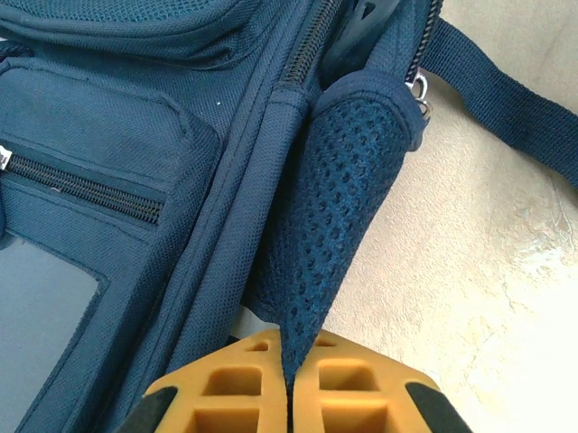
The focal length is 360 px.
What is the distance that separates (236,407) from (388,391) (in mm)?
26

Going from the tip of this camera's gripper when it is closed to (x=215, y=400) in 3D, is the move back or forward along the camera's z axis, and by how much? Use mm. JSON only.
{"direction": "back", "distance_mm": 33}

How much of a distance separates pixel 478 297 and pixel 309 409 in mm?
96

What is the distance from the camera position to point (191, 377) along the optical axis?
6.7cm

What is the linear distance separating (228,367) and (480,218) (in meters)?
0.109

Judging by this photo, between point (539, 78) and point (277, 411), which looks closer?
point (277, 411)

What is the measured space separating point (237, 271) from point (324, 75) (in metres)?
0.068

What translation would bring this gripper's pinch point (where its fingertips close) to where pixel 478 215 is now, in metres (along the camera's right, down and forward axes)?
(0.071, -0.035, 0.040)

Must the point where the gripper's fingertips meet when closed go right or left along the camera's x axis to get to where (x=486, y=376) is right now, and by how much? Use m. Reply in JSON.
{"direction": "right", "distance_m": 0.067}

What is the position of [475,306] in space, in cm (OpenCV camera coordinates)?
(6.8, 3.2, 12.6)

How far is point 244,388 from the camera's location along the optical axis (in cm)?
7.3

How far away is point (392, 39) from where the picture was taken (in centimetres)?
10.2

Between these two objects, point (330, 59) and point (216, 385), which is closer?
point (216, 385)

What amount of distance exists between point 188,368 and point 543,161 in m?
0.137

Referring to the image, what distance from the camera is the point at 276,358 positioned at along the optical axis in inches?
2.89

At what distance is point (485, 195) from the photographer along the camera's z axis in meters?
0.134

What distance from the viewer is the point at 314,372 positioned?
0.068m

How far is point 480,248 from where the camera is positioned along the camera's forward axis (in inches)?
5.13

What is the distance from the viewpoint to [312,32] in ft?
0.363

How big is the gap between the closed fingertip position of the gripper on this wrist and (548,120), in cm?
11.9

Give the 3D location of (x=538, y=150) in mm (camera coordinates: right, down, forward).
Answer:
(93, -24, 128)

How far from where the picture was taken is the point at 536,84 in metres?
0.136

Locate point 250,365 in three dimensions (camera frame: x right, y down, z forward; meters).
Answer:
(-0.007, 0.030, 0.071)

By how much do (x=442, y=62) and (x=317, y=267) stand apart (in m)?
0.103
